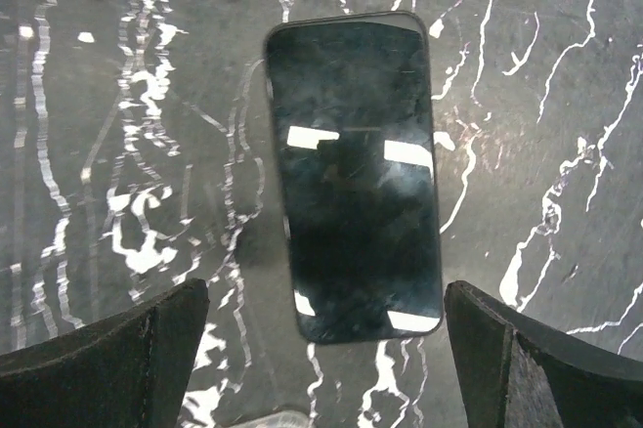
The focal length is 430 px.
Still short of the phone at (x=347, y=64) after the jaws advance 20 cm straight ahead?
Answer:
no
